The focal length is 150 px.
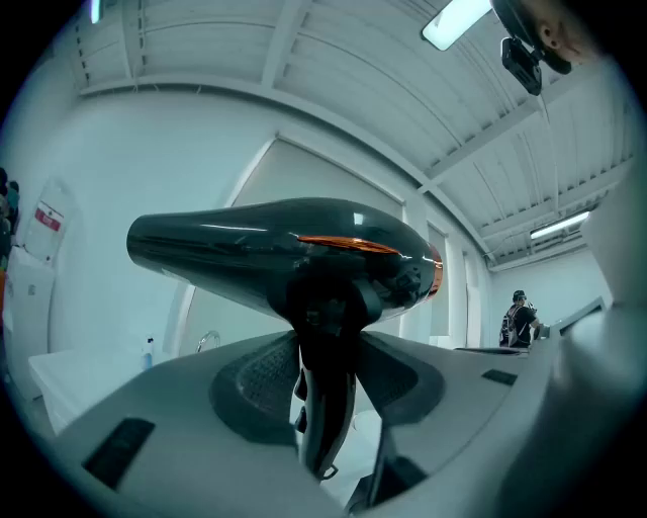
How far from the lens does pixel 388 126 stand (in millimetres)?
1128

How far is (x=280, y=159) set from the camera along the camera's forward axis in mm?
1061

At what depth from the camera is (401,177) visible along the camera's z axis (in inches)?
58.01

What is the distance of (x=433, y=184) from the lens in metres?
1.423

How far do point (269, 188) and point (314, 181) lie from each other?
37.7 cm

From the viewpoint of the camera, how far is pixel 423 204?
154.3 cm

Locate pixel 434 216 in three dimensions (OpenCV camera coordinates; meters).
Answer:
(1.406, -0.546, 1.693)

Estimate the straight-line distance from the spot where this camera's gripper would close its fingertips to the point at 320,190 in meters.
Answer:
1.196

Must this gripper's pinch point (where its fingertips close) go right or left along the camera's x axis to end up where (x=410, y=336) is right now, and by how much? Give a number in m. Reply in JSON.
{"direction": "right", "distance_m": 0.708}

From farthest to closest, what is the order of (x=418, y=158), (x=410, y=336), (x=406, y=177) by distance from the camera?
1. (x=406, y=177)
2. (x=418, y=158)
3. (x=410, y=336)

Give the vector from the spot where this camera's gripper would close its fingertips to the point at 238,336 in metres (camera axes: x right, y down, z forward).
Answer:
(-0.466, 0.359, 0.579)

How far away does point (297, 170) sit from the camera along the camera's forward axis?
1.104m

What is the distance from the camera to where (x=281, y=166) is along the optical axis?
3.445 feet

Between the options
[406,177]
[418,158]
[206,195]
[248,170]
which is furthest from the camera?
[406,177]

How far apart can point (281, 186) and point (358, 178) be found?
2.599 ft

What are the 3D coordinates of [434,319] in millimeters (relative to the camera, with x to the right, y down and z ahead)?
(1238, 695, 1455)

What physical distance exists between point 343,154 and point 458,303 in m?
2.260

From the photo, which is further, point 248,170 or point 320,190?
point 320,190

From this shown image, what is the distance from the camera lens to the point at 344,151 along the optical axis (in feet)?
3.926

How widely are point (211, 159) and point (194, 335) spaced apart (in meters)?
0.984

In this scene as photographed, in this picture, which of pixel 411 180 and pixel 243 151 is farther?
pixel 411 180

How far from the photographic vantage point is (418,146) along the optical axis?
1225 millimetres

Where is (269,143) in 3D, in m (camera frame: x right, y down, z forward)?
(-0.452, -0.934, 1.027)

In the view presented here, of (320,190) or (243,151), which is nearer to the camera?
(243,151)

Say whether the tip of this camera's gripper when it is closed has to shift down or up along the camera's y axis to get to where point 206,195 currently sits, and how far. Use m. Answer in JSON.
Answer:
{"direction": "up", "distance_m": 0.377}

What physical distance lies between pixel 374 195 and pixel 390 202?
0.773 feet

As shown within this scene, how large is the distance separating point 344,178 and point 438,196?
1234 millimetres
